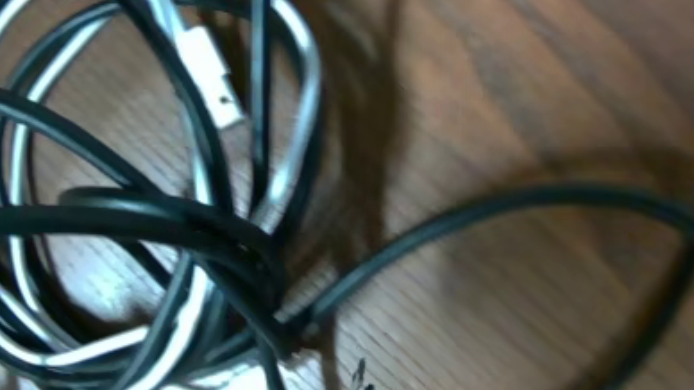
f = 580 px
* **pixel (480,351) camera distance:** 0.153 m
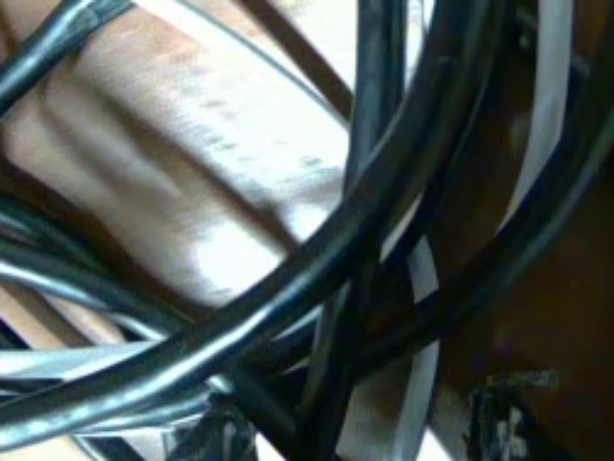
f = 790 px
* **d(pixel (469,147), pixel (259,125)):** 0.031 m
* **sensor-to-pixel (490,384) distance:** 0.107 m
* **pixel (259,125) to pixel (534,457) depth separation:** 0.038 m
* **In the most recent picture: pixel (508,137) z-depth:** 0.099 m
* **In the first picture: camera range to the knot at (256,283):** 0.121 m
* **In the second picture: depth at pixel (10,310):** 0.140 m
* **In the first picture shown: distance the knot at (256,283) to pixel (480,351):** 0.066 m
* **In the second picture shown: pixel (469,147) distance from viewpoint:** 0.100 m
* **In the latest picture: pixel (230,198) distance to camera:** 0.119 m
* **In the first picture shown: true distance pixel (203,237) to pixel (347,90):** 0.065 m
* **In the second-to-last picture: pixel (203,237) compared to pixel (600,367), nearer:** pixel (203,237)
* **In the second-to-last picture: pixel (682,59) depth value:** 0.141 m
